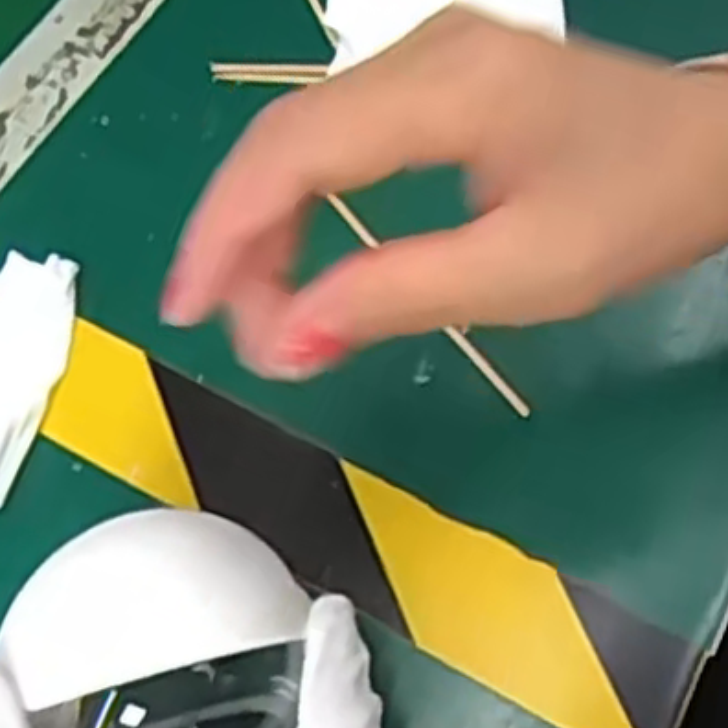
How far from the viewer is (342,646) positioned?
0.978 feet

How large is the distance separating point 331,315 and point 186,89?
0.837 ft

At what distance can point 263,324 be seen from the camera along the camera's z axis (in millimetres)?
217

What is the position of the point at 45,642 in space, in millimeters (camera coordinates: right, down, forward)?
(-73, 64, 278)

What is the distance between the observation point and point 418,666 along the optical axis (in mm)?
333

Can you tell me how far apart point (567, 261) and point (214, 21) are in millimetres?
287

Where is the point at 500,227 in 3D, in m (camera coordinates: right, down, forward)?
(0.026, -0.026, 0.203)

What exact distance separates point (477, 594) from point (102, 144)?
0.734 ft

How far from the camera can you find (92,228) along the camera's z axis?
1.332 ft

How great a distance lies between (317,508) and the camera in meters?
0.359

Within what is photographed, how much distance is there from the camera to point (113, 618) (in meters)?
0.278

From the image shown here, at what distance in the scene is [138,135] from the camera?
427mm

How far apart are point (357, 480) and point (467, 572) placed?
0.045 m

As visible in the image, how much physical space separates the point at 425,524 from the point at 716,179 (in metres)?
0.169

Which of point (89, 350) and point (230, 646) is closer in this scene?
point (230, 646)

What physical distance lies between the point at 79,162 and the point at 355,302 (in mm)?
253

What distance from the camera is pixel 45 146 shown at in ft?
1.429

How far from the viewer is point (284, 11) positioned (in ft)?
1.430

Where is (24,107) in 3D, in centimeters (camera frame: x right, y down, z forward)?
(-13.4, -10.3, 44.3)
